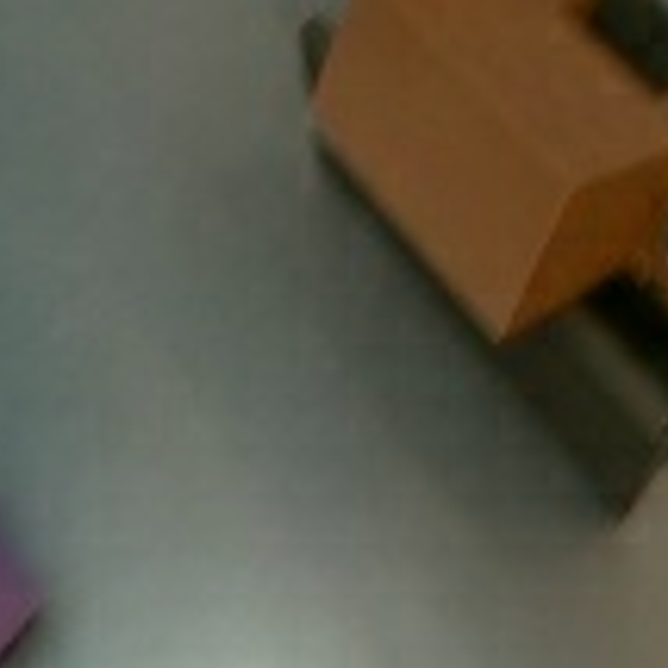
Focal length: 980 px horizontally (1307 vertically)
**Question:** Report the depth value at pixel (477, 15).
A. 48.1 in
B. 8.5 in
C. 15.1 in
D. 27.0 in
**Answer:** B

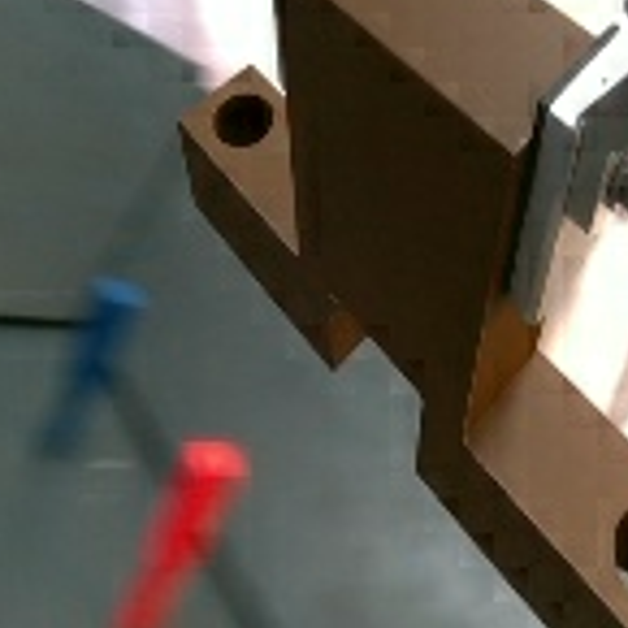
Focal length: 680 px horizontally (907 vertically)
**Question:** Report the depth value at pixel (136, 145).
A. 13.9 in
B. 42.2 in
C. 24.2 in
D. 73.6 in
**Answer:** C

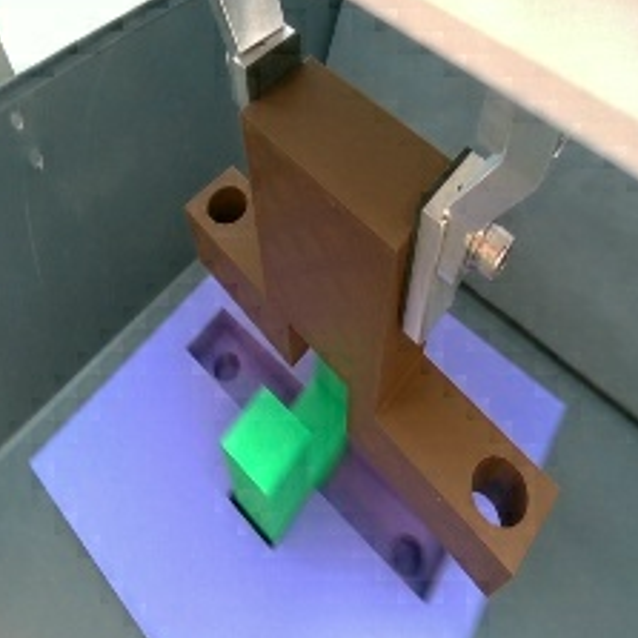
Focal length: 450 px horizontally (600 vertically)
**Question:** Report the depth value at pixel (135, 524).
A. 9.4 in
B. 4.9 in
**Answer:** A

